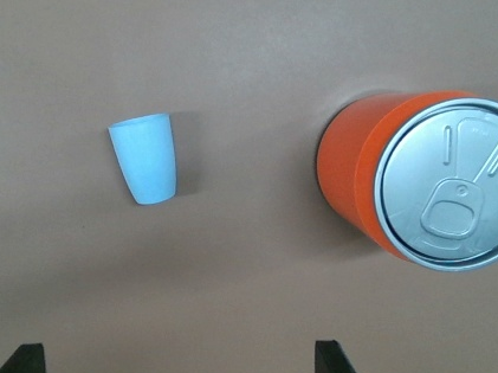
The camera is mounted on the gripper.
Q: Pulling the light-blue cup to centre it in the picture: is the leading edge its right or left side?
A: right
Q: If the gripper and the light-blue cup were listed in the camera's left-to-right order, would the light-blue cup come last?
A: no
